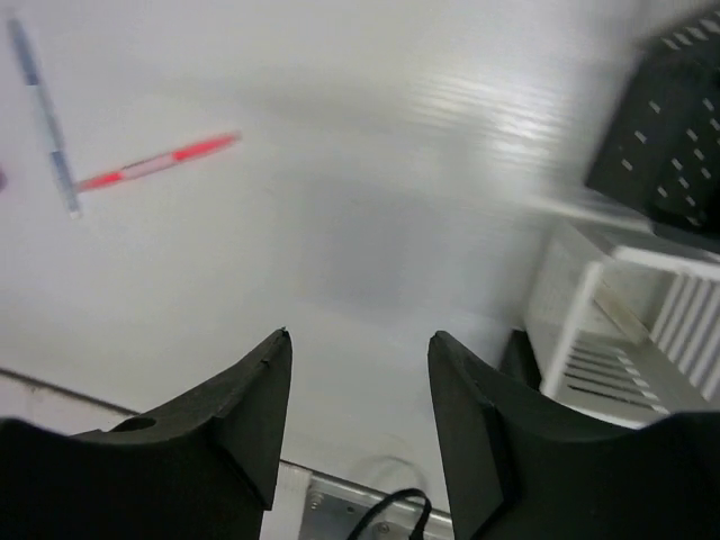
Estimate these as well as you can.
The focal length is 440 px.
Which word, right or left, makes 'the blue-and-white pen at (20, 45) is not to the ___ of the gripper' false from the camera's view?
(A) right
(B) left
B
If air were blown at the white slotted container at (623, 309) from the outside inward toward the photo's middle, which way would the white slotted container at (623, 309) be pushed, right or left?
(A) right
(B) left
B
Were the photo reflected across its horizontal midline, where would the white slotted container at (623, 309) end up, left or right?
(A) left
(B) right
B
